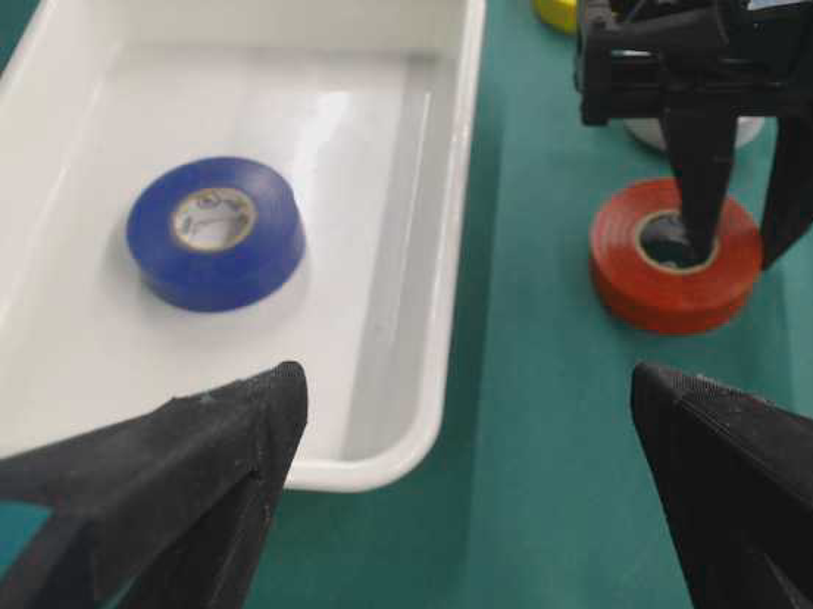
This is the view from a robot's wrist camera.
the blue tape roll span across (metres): 0.072
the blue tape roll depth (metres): 0.424
